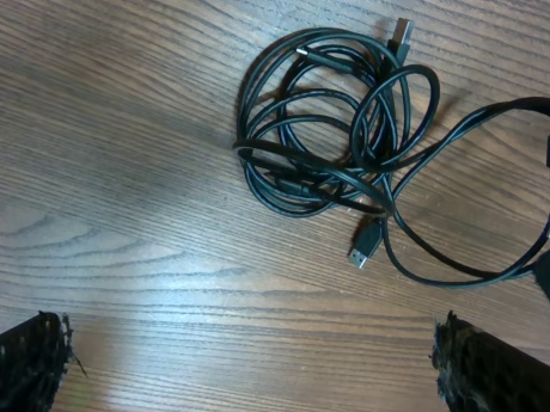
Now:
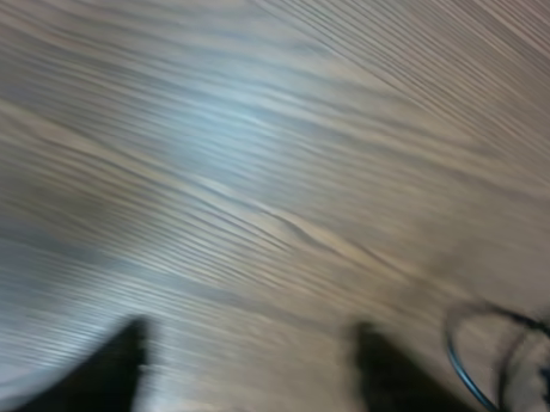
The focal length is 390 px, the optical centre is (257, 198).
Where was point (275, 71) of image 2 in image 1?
out of view
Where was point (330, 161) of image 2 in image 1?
[446, 15]
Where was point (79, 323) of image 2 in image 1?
[175, 195]
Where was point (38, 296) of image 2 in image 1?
[135, 167]
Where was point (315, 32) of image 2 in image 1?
out of view
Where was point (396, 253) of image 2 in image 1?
[514, 131]
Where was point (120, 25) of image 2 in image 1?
out of view
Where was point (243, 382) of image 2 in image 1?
[335, 264]
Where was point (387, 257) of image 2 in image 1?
[503, 135]
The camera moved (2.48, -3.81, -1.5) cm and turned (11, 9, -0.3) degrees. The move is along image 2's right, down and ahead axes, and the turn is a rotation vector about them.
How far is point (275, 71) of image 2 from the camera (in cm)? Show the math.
Same point in image 1: out of view, so can't triangulate
Depth by eye ~ 27.1 cm
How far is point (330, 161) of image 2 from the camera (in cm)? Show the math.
Same point in image 1: (446, 15)
Lens distortion: small
Corrected for the turn = (446, 15) rotated by (-11, -9, 0.3) degrees = (366, 108)
Disparity in y = 108 - 161 = -53 px
Pixels from centre = 108 - 198 = -90 px
Depth = (focal length * move down - pixels from centre * move ahead) / disparity = (390 * (-3.81) - (-90) * (-1.5)) / (-53) = (-1485.9 - 135) / (-53) = -1620.9 / (-53) = 30.6 cm
